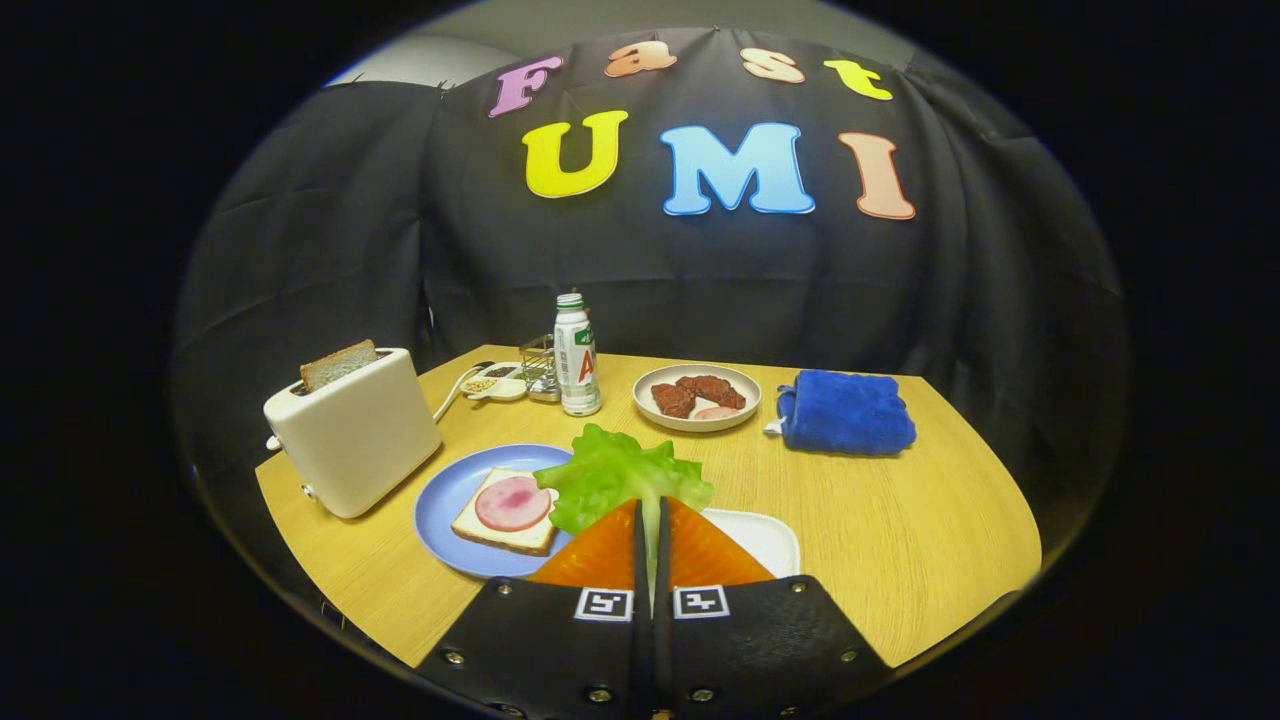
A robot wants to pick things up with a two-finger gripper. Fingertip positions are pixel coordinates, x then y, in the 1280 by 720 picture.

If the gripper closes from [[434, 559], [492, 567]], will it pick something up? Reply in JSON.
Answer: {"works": false, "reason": "finger_hits_object"}

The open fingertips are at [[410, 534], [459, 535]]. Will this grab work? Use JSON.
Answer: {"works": true}

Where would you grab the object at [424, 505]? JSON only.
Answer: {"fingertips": [[410, 520], [455, 521]]}

